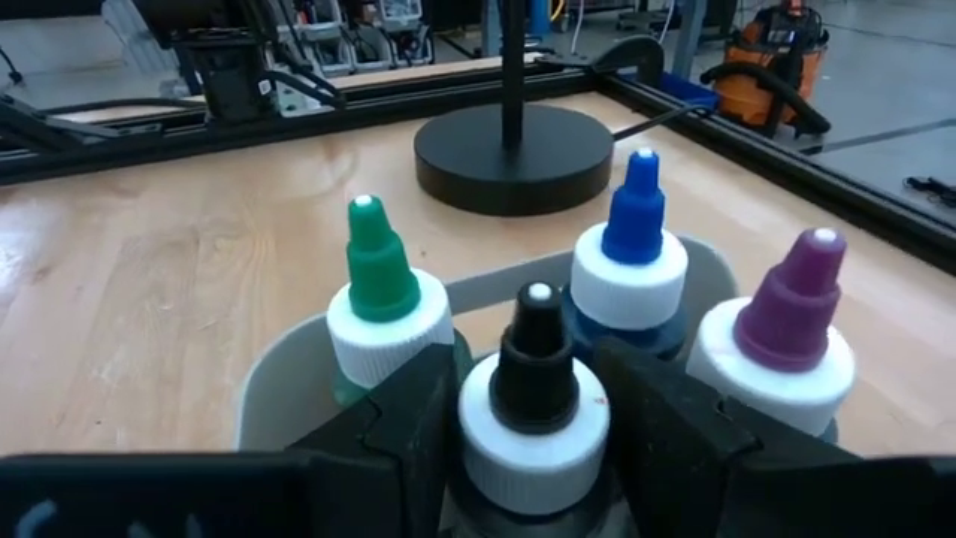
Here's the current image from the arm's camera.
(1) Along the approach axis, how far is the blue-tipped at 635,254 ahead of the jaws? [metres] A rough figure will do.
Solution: about 0.01 m
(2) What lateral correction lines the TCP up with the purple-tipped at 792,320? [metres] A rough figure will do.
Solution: right 0.05 m
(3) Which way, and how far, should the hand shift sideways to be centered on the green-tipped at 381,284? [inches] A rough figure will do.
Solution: left 1 in
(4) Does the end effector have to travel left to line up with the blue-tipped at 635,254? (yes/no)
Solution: no
